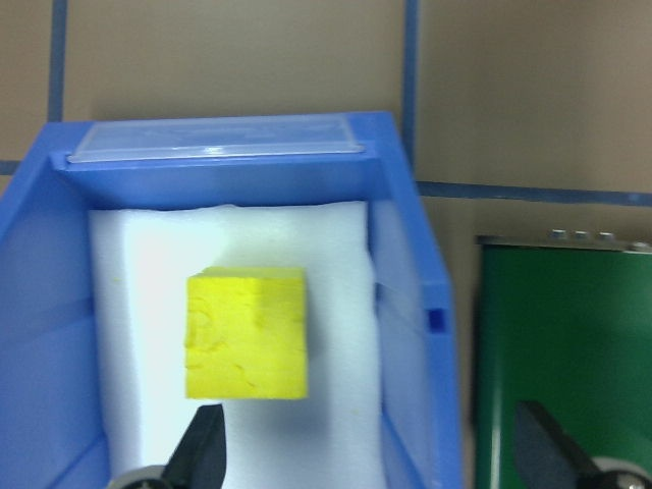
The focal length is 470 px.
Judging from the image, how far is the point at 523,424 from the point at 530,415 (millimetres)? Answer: 5
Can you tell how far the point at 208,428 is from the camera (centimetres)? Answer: 12.6
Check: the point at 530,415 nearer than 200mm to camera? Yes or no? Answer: yes
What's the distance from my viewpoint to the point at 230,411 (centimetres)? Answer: 22.8
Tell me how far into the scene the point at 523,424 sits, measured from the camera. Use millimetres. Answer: 133
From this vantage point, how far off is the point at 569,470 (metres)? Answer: 0.107
